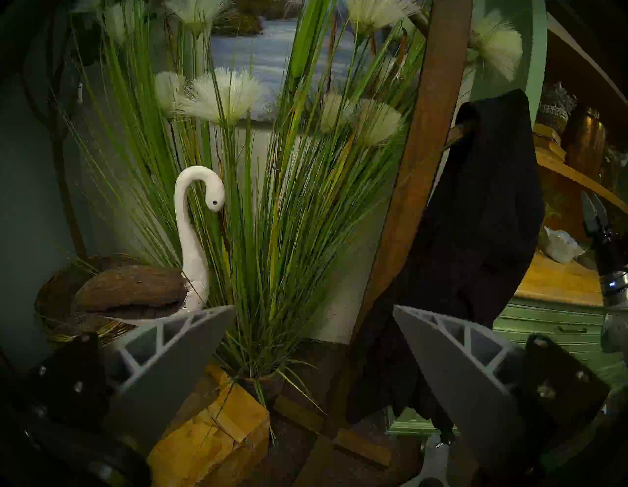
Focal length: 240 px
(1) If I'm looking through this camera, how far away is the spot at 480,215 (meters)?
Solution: 0.257 m
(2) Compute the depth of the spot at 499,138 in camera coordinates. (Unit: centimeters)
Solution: 24.9 cm
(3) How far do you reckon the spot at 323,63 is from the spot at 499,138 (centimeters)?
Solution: 45.0 cm
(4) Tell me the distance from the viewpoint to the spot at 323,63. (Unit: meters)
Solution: 0.518 m
